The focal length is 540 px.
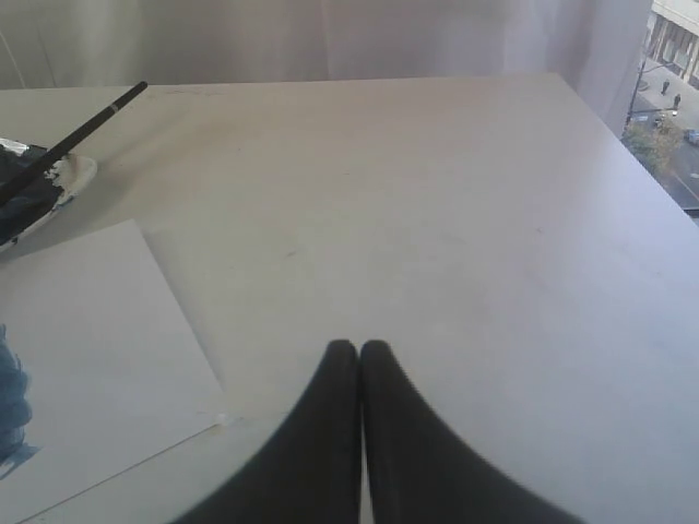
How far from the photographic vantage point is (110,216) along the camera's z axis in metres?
0.458

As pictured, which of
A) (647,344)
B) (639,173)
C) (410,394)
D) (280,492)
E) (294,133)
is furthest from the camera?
(294,133)

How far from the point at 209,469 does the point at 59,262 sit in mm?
223

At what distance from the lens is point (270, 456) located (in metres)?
0.076

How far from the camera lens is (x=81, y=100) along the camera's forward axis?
2.216 feet

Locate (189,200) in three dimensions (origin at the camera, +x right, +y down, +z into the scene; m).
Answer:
(-0.140, -0.034, 0.477)

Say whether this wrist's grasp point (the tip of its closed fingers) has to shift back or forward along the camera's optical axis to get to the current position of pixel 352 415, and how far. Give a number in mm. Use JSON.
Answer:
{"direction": "back", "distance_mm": 28}

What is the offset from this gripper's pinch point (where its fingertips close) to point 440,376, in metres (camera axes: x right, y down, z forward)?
(0.052, 0.046, 0.193)

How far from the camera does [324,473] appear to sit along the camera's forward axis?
0.070 meters

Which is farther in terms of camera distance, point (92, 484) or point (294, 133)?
point (294, 133)

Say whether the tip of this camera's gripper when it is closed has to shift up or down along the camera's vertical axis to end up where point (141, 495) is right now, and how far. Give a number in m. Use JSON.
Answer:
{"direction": "down", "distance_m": 0.088}

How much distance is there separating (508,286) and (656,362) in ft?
0.323

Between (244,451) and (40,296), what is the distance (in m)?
0.200

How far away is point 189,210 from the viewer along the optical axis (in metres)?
0.463

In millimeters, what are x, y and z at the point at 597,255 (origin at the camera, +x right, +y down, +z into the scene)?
(186, 13, 404)

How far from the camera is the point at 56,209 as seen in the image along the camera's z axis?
1.461 feet

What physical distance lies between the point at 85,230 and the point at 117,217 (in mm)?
27

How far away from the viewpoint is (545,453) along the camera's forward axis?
0.894 feet

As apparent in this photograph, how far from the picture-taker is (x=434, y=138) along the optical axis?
0.575 m

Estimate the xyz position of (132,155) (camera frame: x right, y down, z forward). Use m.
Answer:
(-0.219, -0.084, 0.549)

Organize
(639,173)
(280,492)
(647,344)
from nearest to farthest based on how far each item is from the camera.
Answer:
(280,492), (647,344), (639,173)

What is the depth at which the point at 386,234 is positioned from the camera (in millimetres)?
430

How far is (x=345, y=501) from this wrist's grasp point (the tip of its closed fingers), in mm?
56

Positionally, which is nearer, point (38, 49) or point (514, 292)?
point (514, 292)

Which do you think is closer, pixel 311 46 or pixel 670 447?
pixel 670 447

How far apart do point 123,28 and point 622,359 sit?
0.740 m

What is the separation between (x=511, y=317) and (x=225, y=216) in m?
0.244
